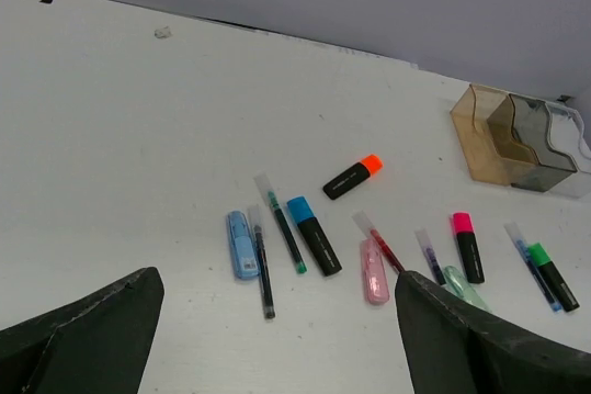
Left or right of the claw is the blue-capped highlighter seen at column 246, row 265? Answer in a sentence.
With the gripper as reference, the blue-capped highlighter seen at column 246, row 265 sits to the left.
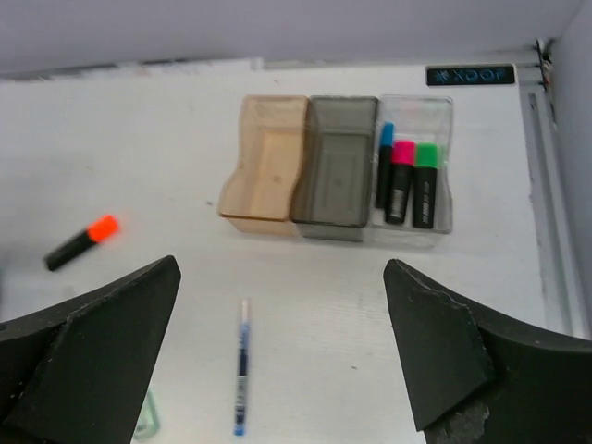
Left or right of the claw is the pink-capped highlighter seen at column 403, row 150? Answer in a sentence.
With the gripper as reference, the pink-capped highlighter seen at column 403, row 150 sits to the right.
